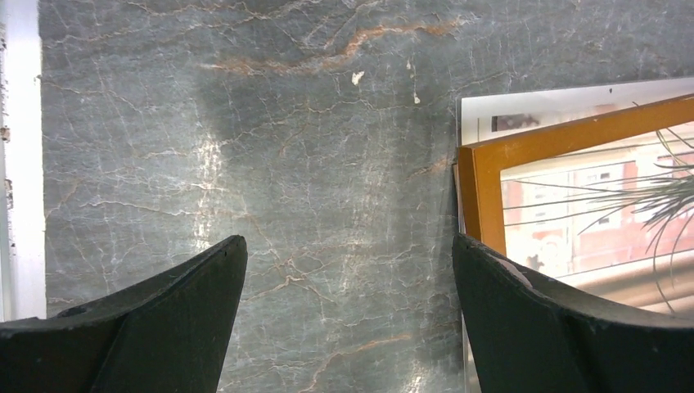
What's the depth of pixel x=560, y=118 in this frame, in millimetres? 295 mm
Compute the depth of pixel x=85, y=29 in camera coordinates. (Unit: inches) 7.9 in
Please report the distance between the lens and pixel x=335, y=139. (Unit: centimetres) 25.6 cm
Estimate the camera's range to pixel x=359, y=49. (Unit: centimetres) 23.9 cm
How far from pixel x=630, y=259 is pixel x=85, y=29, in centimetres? 50.3 cm
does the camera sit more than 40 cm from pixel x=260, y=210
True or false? false
